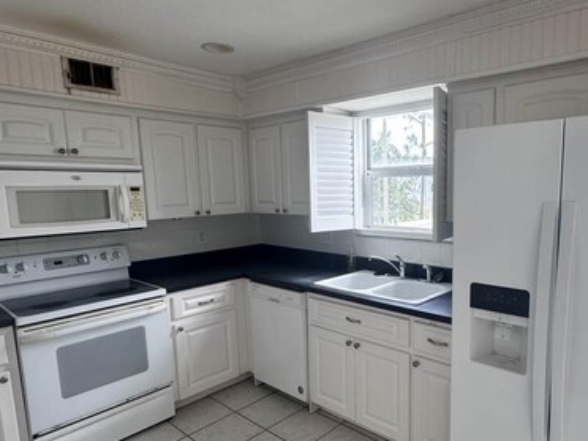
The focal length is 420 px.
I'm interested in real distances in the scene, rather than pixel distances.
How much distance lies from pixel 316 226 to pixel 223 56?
1.26 m

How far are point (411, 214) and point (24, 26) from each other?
7.84 feet

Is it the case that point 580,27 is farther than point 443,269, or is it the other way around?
point 443,269

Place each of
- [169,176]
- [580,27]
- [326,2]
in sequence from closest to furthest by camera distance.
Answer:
[580,27], [326,2], [169,176]

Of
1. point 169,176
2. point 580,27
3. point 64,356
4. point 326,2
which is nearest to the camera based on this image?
point 580,27

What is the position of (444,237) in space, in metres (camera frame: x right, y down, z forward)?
(0.80, 0.09, 2.10)

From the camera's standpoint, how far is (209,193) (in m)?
3.36

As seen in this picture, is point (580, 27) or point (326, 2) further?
point (326, 2)

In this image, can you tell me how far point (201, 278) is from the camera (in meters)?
3.11

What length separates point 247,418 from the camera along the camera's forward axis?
9.26 feet

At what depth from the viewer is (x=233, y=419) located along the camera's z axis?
2823 mm

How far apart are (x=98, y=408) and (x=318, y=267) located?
1.61m

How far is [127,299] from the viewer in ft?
8.74

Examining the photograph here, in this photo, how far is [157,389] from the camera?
281 cm

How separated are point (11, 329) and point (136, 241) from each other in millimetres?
1069

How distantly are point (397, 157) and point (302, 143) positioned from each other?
2.24ft

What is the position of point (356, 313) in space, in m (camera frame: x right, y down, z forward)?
(0.37, 0.54, 2.37)

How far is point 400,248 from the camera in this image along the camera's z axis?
2.77 meters

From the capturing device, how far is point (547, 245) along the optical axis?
1.25 metres

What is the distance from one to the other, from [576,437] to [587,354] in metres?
0.30

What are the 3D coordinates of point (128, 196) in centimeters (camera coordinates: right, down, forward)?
(-99, -14, 289)

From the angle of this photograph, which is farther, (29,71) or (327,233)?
(327,233)

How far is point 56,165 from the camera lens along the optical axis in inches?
104
